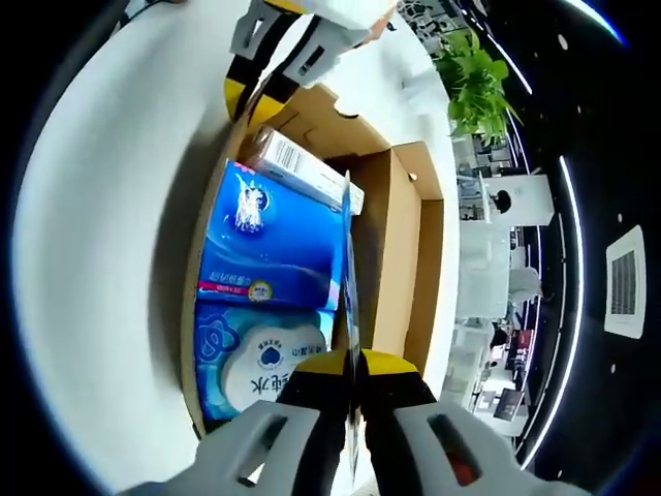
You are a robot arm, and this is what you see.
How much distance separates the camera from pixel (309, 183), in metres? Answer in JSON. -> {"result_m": 0.176}
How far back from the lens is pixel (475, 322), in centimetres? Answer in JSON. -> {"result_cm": 207.6}
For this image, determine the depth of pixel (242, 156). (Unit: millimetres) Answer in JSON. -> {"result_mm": 179}
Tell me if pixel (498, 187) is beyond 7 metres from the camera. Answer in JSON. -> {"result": false}
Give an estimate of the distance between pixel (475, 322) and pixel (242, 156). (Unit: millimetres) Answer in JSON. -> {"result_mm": 2625}
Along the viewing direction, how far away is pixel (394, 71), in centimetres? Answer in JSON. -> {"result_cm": 49.0}
